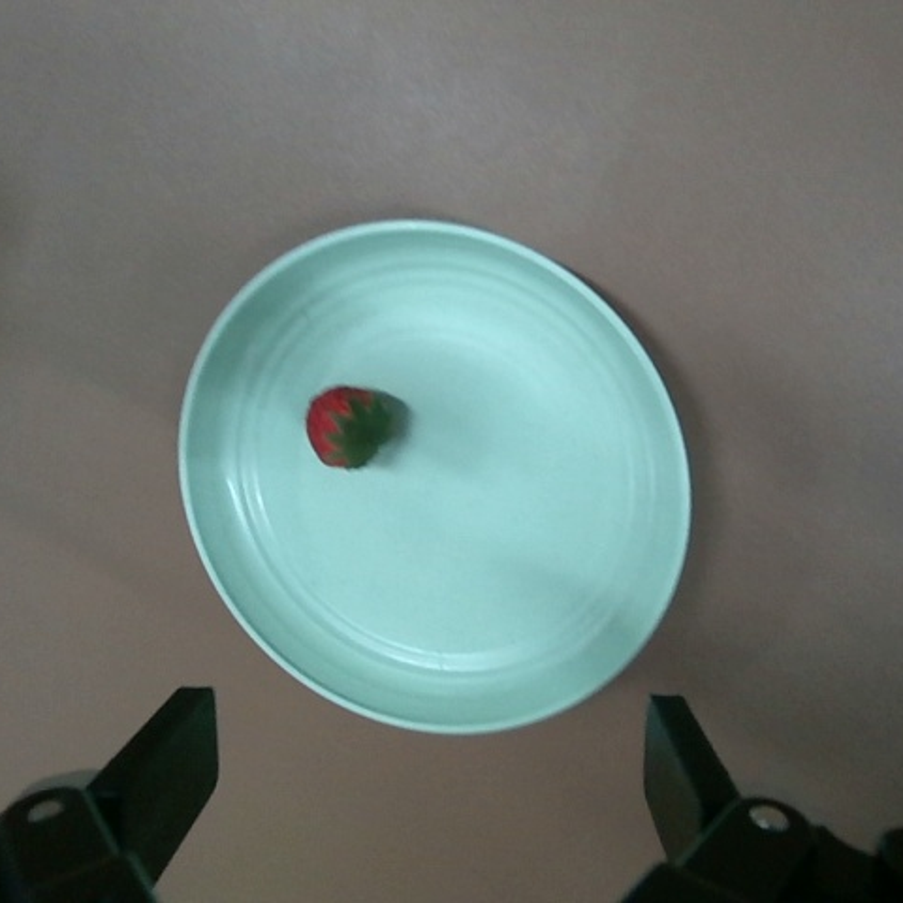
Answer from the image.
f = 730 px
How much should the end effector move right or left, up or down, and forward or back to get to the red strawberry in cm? 3.7 cm to the left, 6.7 cm up, 10.8 cm forward.
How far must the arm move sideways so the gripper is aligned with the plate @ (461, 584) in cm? 0.3 cm to the right.
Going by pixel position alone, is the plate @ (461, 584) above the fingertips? Yes.
